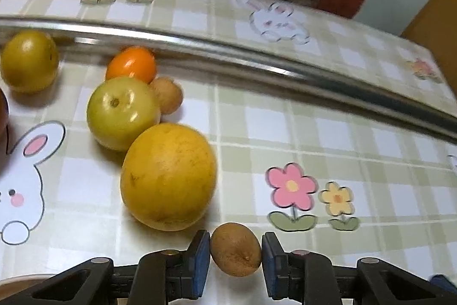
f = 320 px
(1) What does the yellow-green fruit near (167, 183) measure across (cm)?
Solution: Maybe 5.0 cm.
(2) Let me know the depth of the yellow-green fruit near (167, 183). Measure in cm.
Solution: The yellow-green fruit near (167, 183) sits about 15.3 cm away.
